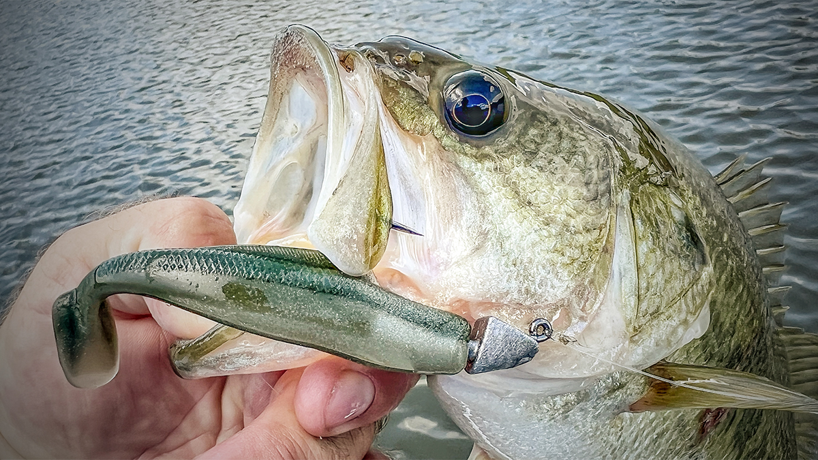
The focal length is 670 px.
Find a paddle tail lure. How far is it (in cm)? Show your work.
Position in the image: (281, 314)
Endpoints: (65, 294), (543, 339)
Apparent size = sqrt((543 - 65)**2 + (339 - 294)**2) = 480 px
True size ~ 12.0 cm
Depth = focal length * true size / apparent size = 670 * 12.0 / 480 = 16.8 cm
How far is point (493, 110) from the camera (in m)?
0.221
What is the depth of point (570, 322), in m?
0.222
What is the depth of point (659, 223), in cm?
23.1
